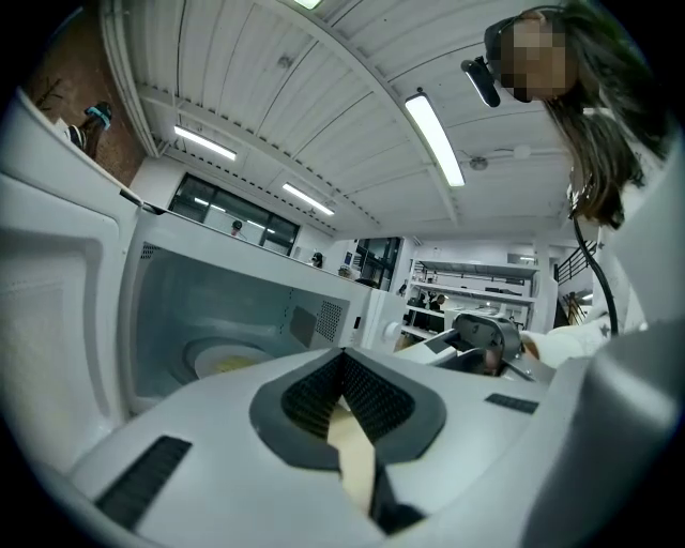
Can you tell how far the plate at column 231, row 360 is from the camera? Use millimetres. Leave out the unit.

225

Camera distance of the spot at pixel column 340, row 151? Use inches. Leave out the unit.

85.1

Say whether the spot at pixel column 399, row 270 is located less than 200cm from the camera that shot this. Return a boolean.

False

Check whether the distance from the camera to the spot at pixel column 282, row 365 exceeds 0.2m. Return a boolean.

False

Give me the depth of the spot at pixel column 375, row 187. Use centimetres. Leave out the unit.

282.8

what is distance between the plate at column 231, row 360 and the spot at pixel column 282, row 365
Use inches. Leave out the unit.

9.4

